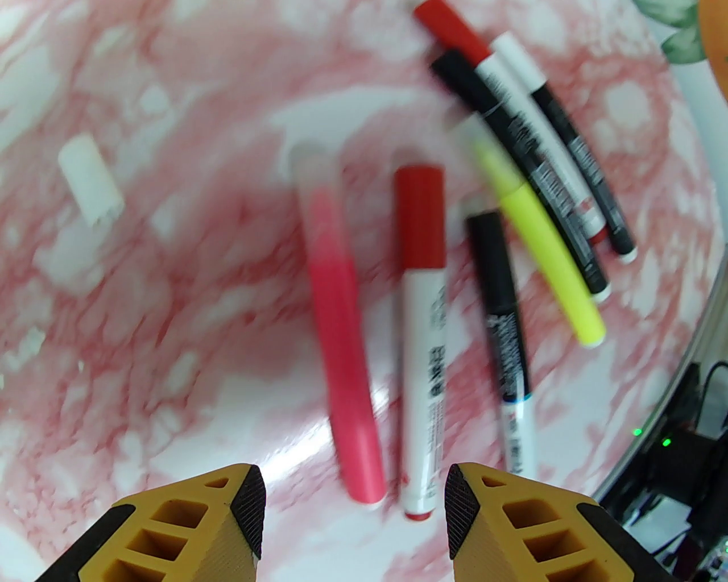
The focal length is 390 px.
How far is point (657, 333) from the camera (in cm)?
21.5
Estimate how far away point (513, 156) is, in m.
0.144
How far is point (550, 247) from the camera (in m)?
0.152
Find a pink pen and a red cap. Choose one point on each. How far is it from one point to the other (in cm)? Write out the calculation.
Pink pen: at (341, 341), depth: about 12.8 cm
Red cap: at (418, 216), depth: about 13.2 cm
Gap across the image: about 5.0 cm
Depth gap = 13.2 - 12.8 = 0.4 cm
Distance = sqrt(gap across the image^2 + depth gap^2) = sqrt(5.0^2 + 0.4^2) = 5.0 cm
